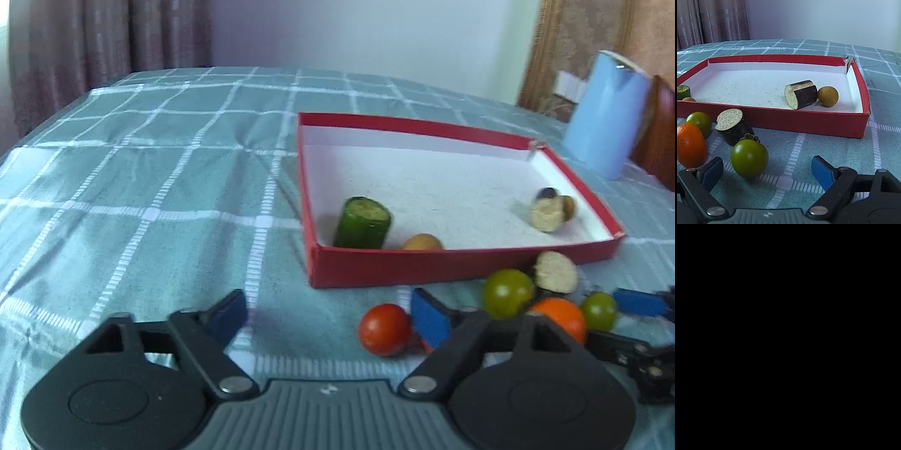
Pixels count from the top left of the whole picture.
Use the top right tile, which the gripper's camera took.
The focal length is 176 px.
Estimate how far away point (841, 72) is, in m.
0.31
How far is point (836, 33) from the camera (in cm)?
96.6
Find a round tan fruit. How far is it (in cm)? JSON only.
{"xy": [828, 96], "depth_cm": 22.1}
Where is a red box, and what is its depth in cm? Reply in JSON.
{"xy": [807, 123], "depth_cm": 18.6}
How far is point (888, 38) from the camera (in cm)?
76.8
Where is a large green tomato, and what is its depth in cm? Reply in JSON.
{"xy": [750, 158], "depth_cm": 14.1}
